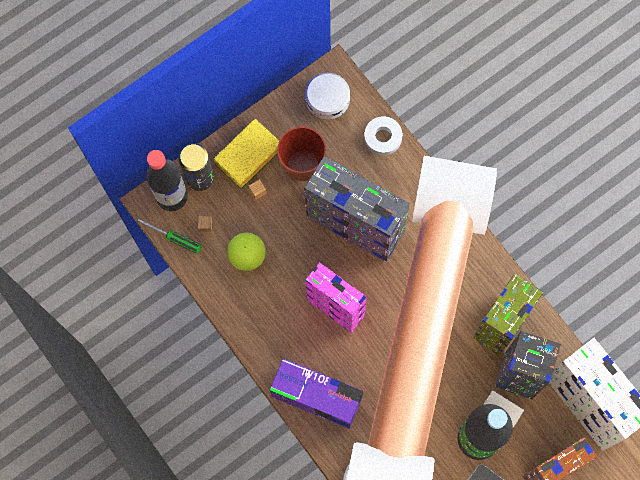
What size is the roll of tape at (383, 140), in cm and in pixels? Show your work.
Actual size ~ 7.3 cm
Edge pixels: (383, 117), (383, 154)
Size in pixels = 154 - 117 = 37 px
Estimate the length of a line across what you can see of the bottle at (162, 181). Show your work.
Actual size ~ 5.7 cm
Edge pixels: (150, 187), (179, 174)
Size in pixels = sqrt((179 - 150)**2 + (187 - 174)**2) = 32 px
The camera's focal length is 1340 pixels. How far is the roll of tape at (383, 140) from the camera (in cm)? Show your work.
Depth = focal length * actual size / size in pixels = 1340 * 7.3 / 37 = 264.4 cm
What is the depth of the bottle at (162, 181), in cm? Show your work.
Depth = focal length * actual size / size in pixels = 1340 * 5.7 / 32 = 238.7 cm
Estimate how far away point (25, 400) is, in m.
3.212
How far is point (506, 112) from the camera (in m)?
3.380
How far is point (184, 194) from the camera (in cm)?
248.6
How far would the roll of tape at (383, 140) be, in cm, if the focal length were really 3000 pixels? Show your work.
Depth = focal length * actual size / size in pixels = 3000 * 7.3 / 37 = 591.9 cm
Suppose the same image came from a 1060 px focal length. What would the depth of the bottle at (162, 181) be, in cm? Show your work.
Depth = focal length * actual size / size in pixels = 1060 * 5.7 / 32 = 188.8 cm
